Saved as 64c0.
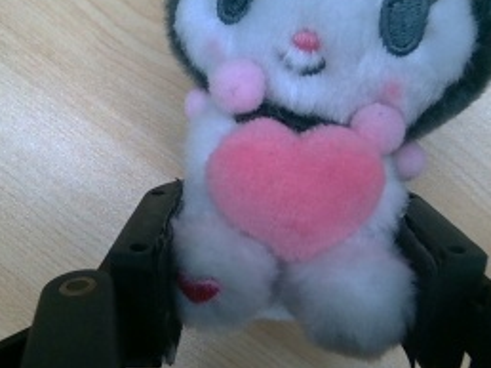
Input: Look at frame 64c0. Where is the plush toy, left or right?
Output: right
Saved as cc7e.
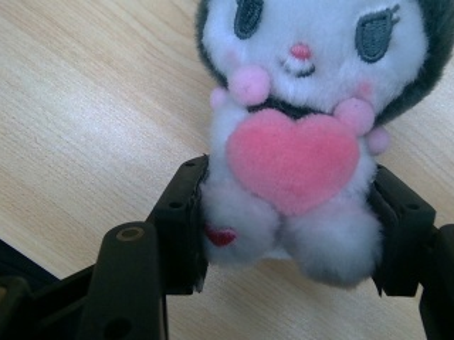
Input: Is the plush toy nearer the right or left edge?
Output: right
